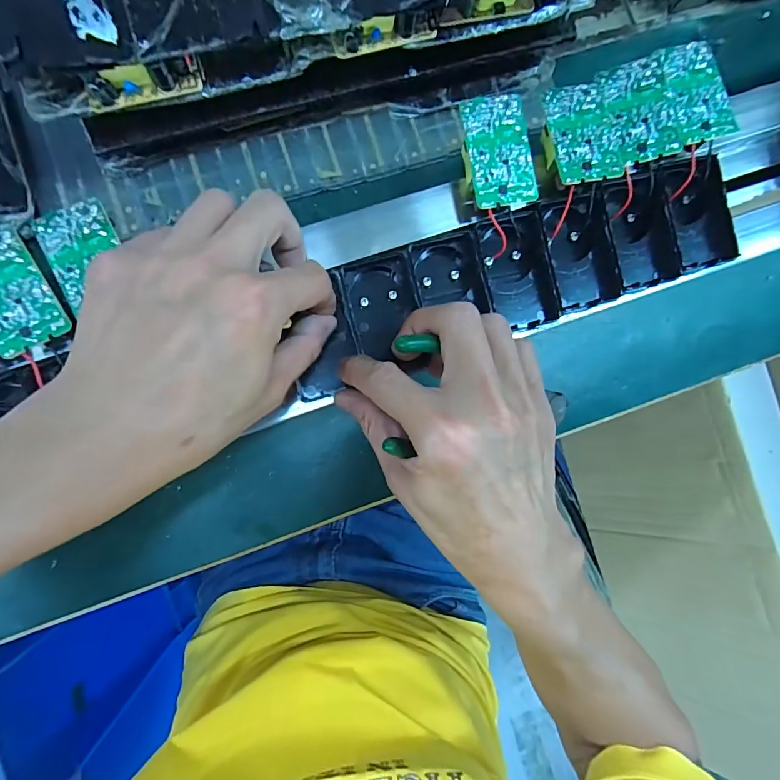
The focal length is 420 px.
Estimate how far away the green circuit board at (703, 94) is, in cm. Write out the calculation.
Edge pixels: (674, 46), (707, 141)
Real size ≈ 6.2 cm
Apparent size = sqrt((707 - 674)^2 + (141 - 46)^2) = 101 px
Depth = focal length * real size / apparent size = 420 * 6.2 / 101 = 25.8 cm
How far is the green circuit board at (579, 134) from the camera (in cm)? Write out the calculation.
Edge pixels: (574, 85), (590, 182)
Real size ≈ 5.8 cm
Apparent size = sqrt((590 - 574)^2 + (182 - 85)^2) = 98 px
Depth = focal length * real size / apparent size = 420 * 5.8 / 98 = 24.9 cm
